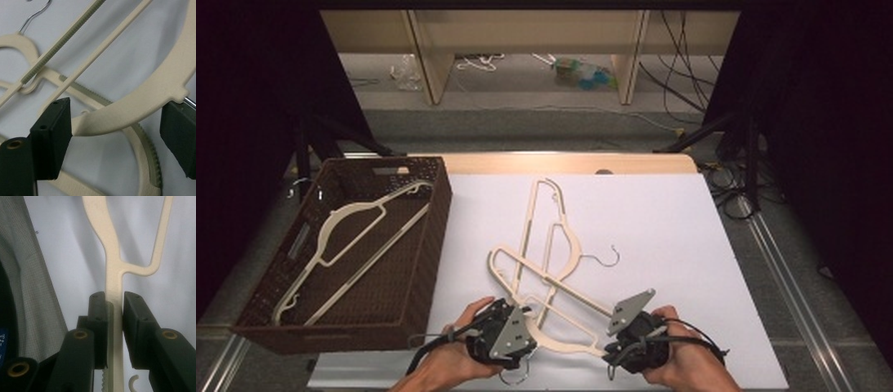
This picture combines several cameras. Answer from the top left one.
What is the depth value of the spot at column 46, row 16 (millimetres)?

I'd estimate 232 mm.

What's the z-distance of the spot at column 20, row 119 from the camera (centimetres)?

The depth is 17.3 cm.

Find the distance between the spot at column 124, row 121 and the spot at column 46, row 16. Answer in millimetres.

I'd say 199 mm.

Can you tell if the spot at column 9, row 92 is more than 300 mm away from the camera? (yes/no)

No.

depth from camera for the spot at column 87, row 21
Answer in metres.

Depth: 0.198 m.

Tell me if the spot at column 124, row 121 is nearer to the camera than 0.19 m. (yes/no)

Yes.

